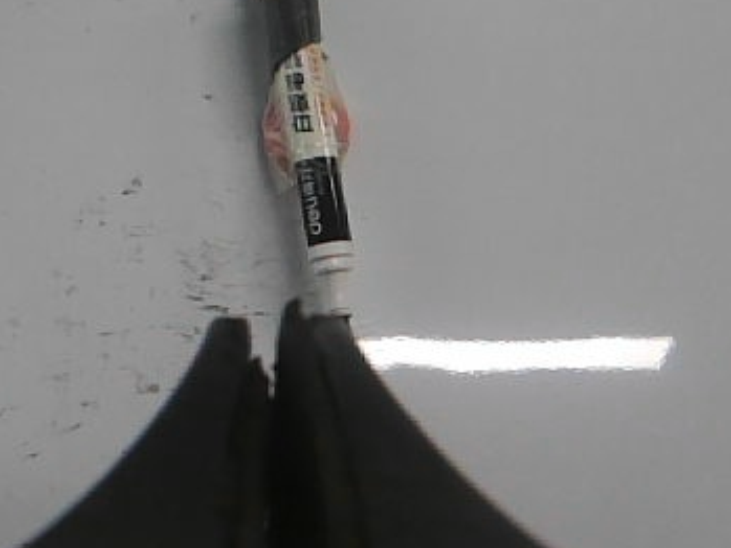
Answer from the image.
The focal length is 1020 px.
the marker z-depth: 32.6 centimeters.
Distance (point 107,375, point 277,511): 23.4 centimeters.
